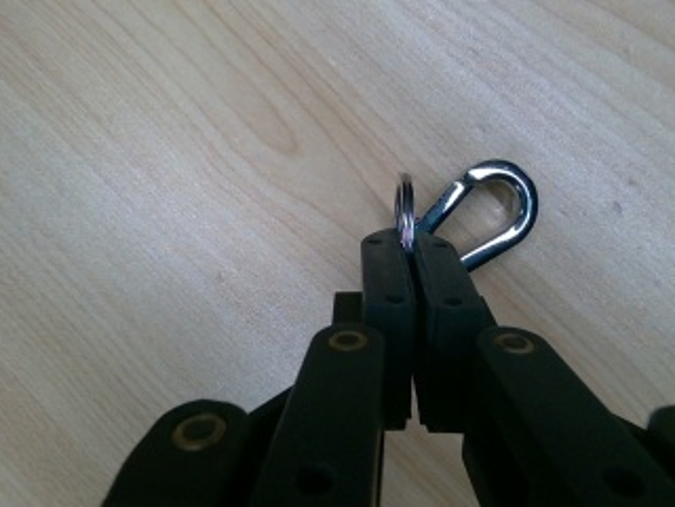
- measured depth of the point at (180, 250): 0.13 m.
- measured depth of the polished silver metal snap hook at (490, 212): 0.12 m.
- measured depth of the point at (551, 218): 0.12 m.
